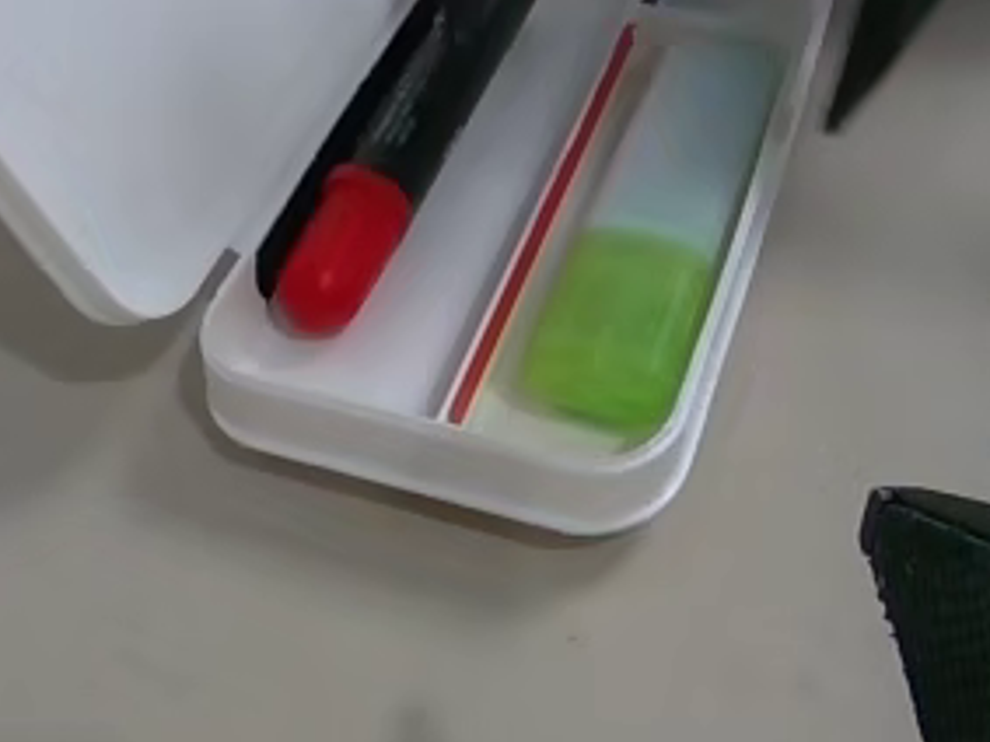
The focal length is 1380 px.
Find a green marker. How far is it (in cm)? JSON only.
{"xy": [659, 239], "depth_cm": 25.6}
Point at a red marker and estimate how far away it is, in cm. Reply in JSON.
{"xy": [386, 183], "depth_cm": 26.3}
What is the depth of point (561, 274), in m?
0.256
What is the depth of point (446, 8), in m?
0.283
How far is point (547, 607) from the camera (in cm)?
21.9
